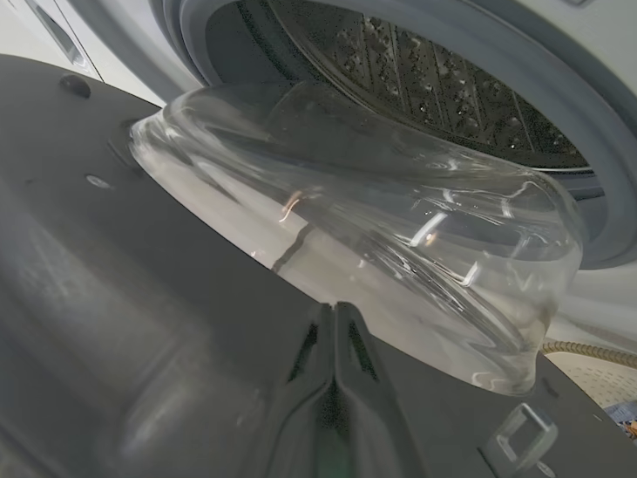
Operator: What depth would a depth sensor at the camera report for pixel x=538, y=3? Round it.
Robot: 11cm
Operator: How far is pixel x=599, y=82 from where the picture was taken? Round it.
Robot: 12cm
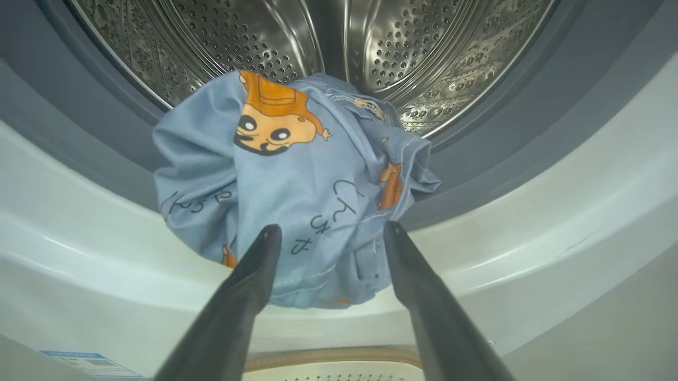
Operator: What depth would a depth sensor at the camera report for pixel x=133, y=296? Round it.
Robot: 17cm
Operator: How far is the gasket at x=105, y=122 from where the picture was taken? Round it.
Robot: 13cm
